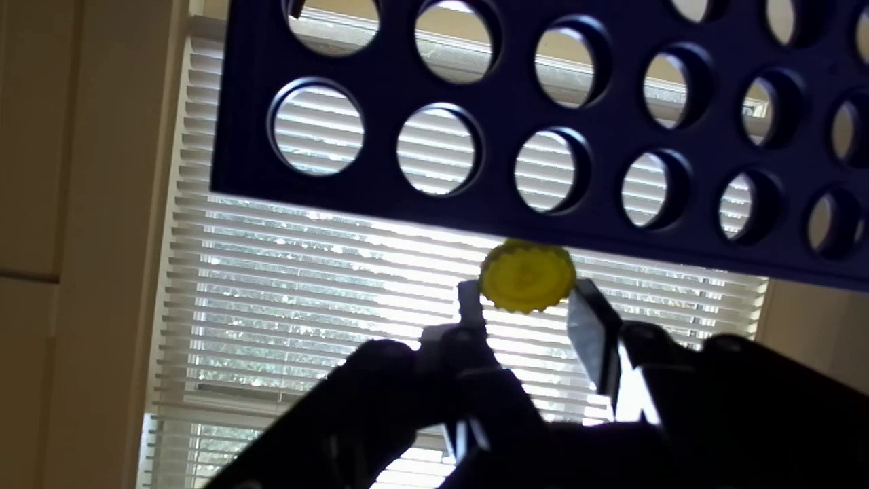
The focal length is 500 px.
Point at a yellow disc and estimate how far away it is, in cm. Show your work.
Pixel: (526, 277)
Edges: (481, 270), (574, 286)
Size in pixels = sqrt((574 - 481)^2 + (286 - 270)^2) = 94 px
Real size ≈ 3.1 cm
Distance from the camera = focal length * real size / size in pixels = 500 * 3.1 / 94 = 16.5 cm
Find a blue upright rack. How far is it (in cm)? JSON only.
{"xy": [500, 116], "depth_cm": 14.7}
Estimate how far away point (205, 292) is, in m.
0.728
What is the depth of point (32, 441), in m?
0.723
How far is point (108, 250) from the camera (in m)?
0.694
